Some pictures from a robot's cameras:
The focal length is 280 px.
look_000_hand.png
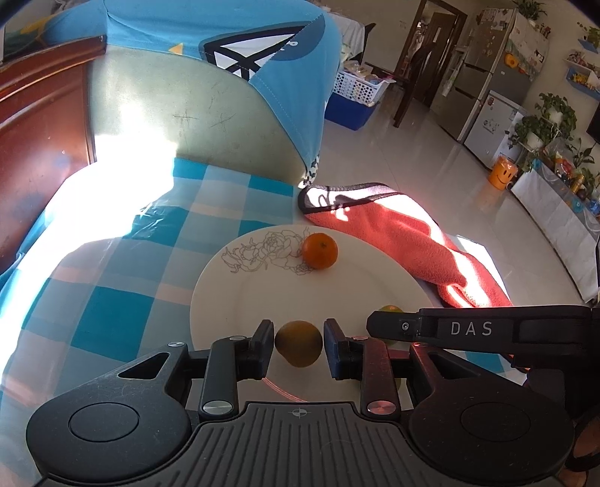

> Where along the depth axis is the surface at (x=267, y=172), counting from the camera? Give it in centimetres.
34.6
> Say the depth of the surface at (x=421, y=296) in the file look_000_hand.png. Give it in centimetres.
24.5
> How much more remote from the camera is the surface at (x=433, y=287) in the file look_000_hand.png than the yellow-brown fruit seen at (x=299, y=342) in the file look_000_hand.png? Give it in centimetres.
14.1
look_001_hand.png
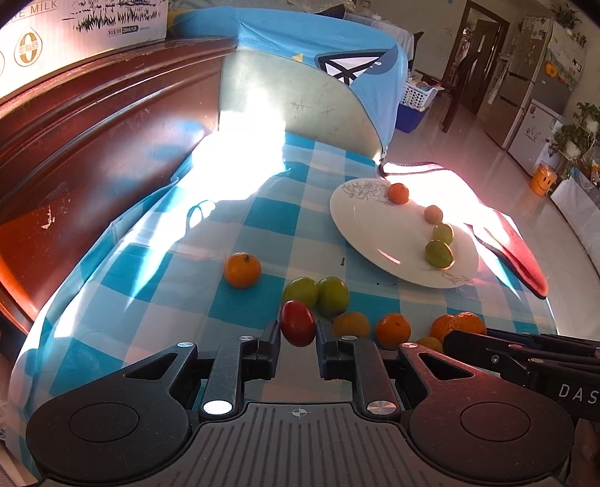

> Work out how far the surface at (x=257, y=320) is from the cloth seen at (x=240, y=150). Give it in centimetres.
29.9
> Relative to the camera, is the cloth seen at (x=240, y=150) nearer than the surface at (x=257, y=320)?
nope
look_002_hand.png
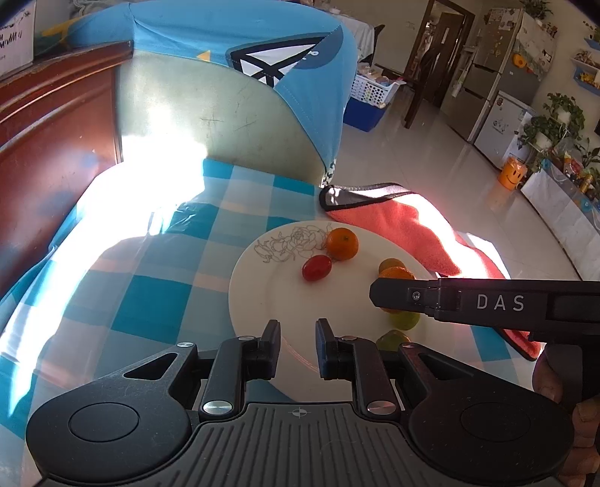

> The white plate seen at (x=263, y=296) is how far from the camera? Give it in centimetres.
21.9
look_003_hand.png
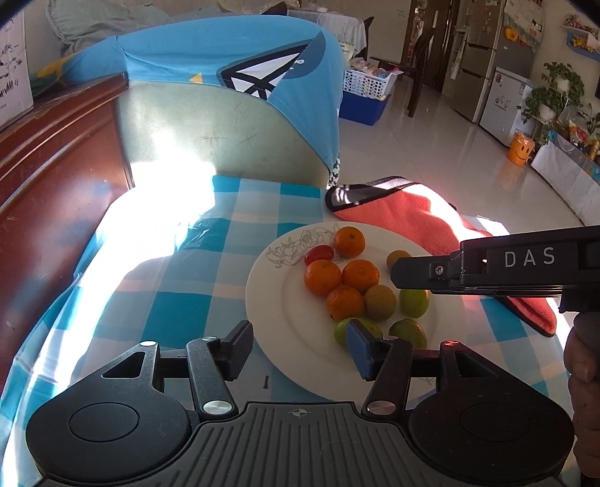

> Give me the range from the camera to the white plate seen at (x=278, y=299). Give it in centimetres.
23.6
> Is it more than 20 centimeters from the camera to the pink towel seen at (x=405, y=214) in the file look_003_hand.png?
yep
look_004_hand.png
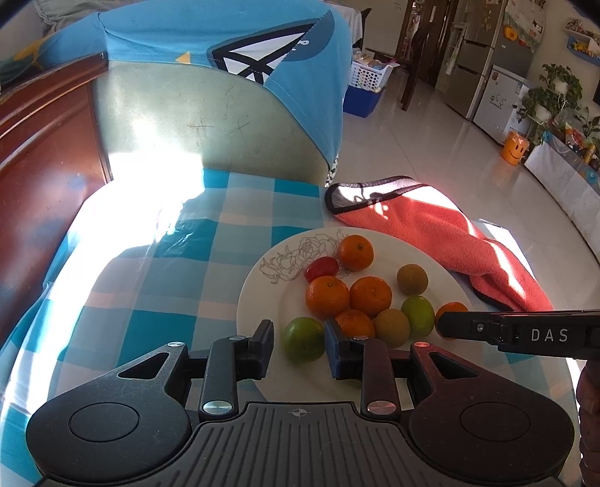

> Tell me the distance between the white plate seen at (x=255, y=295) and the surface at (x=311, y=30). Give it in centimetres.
26.6
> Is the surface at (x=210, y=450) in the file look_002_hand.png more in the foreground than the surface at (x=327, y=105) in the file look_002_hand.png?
yep
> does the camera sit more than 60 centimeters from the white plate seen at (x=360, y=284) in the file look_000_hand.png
nope
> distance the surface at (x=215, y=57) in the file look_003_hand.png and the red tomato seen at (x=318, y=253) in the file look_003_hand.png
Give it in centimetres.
26.7
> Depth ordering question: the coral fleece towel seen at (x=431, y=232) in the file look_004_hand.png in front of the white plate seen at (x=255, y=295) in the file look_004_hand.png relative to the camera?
nope
